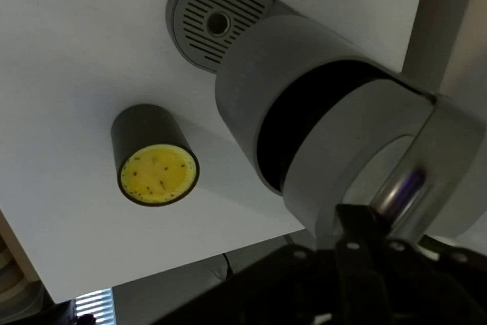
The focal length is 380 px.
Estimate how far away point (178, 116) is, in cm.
51.8
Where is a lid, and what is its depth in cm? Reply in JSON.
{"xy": [355, 134], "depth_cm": 21.0}
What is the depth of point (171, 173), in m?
0.45
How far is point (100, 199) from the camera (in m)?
0.54
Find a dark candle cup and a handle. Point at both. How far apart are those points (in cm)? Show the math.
Dark candle cup: pixel (158, 172), depth ≈ 44.1 cm
Handle: pixel (448, 149), depth ≈ 19.1 cm
Gap in the image plane ≈ 23.2 cm
Depth gap = 44.1 - 19.1 = 25.0 cm
Straight-line distance = √(gap in the image plane² + depth gap²) = √(23.2² + 25.0²) = 34.1 cm
